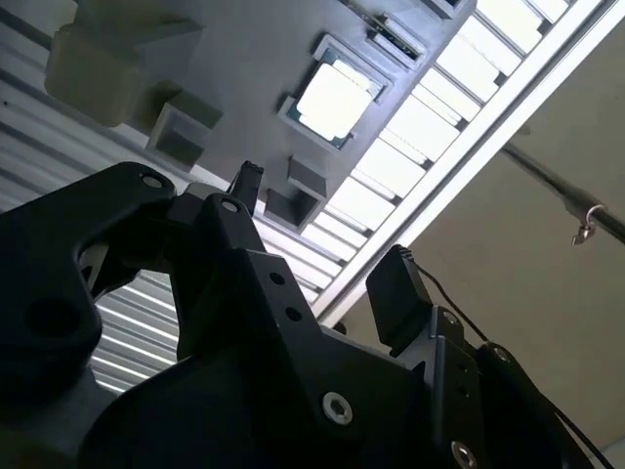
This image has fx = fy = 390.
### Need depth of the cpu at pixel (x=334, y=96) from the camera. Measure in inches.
About 10.5 in

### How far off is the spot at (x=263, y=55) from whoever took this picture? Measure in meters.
About 0.266 m

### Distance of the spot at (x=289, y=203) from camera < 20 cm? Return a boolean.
False

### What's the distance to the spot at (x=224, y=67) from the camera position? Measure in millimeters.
About 270 mm

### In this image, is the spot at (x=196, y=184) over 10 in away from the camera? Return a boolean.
False

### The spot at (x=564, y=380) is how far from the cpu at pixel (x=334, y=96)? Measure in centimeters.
About 205.1 cm

